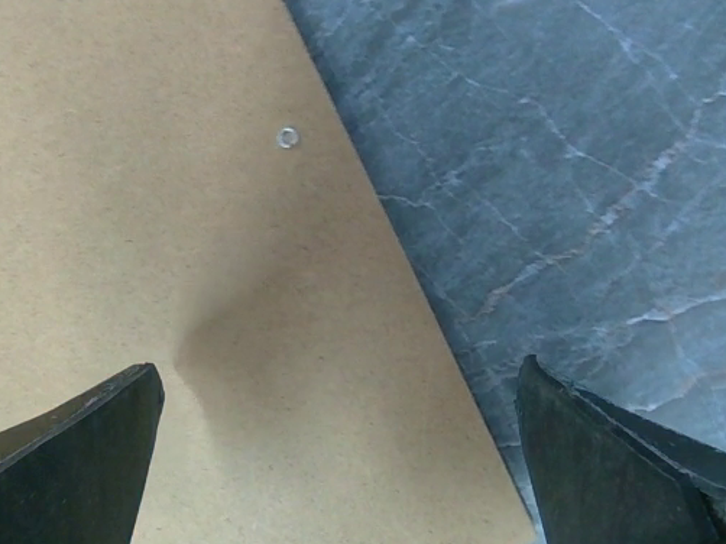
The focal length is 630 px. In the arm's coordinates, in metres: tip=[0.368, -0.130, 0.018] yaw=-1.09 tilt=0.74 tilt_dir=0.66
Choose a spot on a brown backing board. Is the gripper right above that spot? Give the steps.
Brown backing board: at (32, 217)
Going straight down, the gripper lands at: (342, 365)
Error right in the image ≈ -0.083 m
Error up in the image ≈ 0.038 m
Image right, in the arm's axes = (cos(yaw), sin(yaw)) = (cos(-1.09), sin(-1.09)) = (0.462, -0.887)
Image up, in the arm's axes = (-sin(yaw), cos(yaw)) = (0.887, 0.462)
Move = error right · image right + error up · image up = -0.083 · (0.462, -0.887) + 0.038 · (0.887, 0.462) = (-0.005, 0.091) m
New position = tip + move = (0.368, -0.130) + (-0.005, 0.091) = (0.363, -0.039) m
Distance to move = √((-0.005)² + 0.091²) = 0.091 m
Lined up (within 0.02 m)? 0.091 ≥ 0.02, so no
